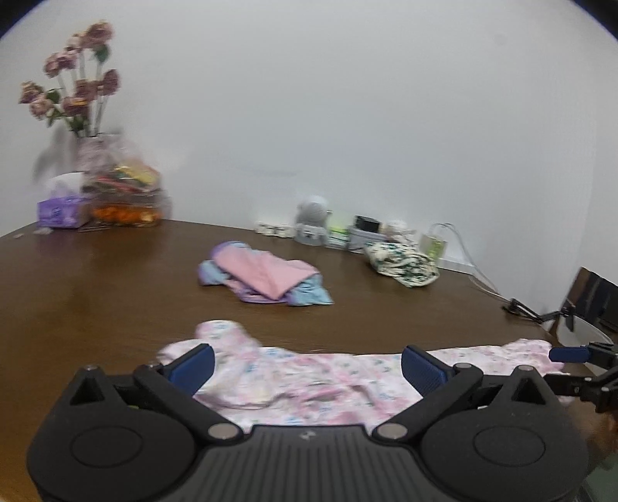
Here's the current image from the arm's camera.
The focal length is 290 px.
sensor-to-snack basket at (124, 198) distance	23.3 inches
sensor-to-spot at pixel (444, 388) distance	3.1 inches
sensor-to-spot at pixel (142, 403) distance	3.1 inches
